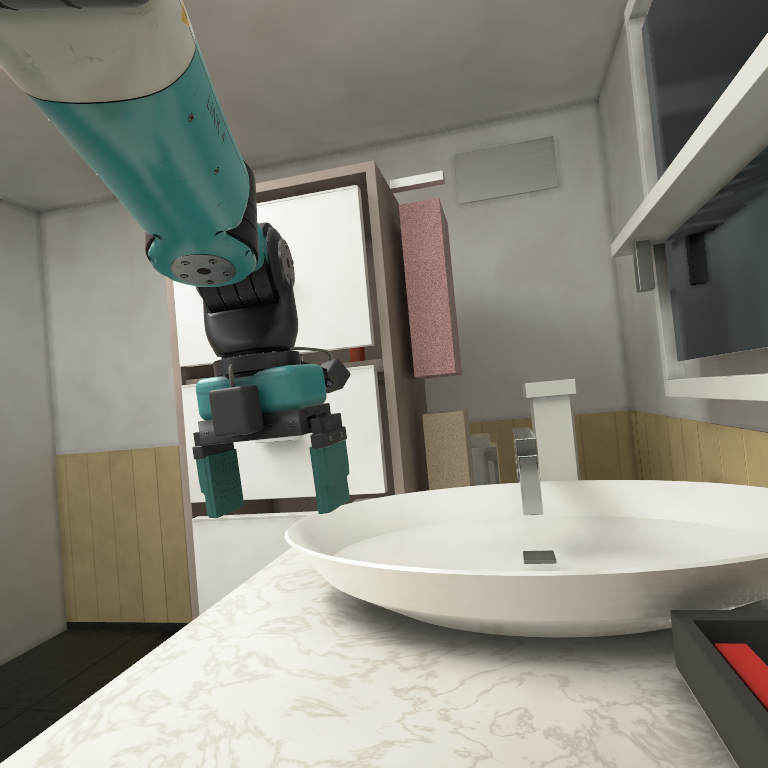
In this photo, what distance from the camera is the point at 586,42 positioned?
7.020 ft

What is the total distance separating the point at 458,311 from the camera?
2.727 meters

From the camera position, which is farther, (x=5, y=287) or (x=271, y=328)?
(x=5, y=287)

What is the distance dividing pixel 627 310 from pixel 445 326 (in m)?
1.247

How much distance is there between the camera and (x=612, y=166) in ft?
8.009

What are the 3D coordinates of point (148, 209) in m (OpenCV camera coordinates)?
(-0.124, -0.092, 0.275)

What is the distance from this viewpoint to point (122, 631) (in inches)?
123.15

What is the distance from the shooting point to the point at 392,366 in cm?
153.5

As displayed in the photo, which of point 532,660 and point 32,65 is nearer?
point 32,65

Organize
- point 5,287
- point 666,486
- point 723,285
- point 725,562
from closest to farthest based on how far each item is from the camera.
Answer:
point 725,562
point 666,486
point 723,285
point 5,287

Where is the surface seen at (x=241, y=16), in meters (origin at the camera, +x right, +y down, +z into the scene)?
(-0.499, -1.288, 1.831)

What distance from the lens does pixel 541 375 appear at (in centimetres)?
263.0

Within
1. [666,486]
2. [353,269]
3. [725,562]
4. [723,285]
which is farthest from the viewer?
[353,269]

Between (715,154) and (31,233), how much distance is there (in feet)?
12.048

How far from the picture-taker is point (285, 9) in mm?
1817

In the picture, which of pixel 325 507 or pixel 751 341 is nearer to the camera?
pixel 325 507

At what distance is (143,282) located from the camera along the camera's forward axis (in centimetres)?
315.3

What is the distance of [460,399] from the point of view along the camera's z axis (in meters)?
2.720

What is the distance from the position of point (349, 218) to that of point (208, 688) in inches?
48.89

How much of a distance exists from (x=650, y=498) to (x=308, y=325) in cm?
100.0

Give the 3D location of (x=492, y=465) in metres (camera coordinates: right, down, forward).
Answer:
(0.492, 0.369, 2.367)

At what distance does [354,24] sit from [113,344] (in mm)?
2277

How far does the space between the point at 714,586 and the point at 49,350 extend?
370.3cm
